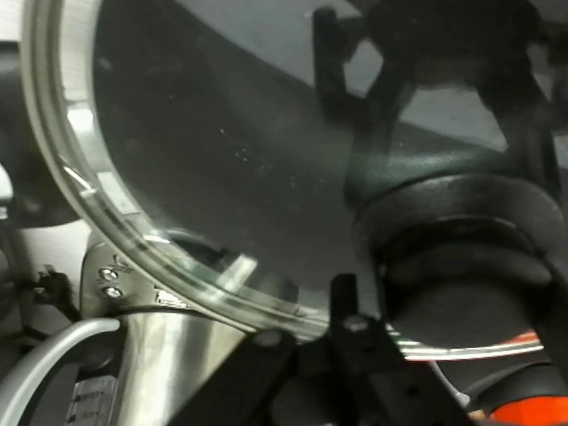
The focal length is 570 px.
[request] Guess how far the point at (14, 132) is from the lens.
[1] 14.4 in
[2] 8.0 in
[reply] [2] 8.0 in
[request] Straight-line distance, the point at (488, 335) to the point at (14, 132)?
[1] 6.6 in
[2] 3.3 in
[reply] [1] 6.6 in
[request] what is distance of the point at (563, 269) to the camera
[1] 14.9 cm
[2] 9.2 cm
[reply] [1] 14.9 cm
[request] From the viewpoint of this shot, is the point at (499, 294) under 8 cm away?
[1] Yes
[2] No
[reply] [2] No
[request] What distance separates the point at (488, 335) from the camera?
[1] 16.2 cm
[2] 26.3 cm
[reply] [1] 16.2 cm
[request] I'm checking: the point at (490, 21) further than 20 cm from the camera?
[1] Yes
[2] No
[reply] [2] No
